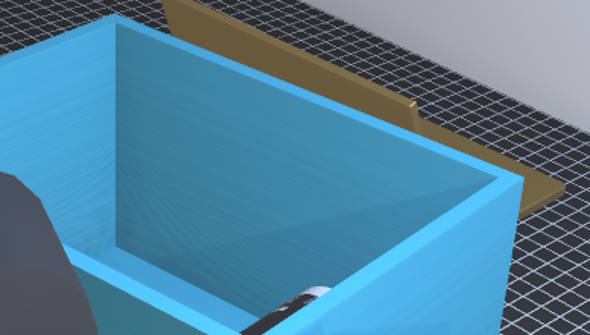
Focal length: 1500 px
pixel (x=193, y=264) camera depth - 130 cm.
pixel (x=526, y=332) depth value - 129 cm.
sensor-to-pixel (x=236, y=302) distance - 129 cm.
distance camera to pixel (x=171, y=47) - 123 cm.
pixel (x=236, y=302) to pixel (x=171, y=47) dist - 22 cm.
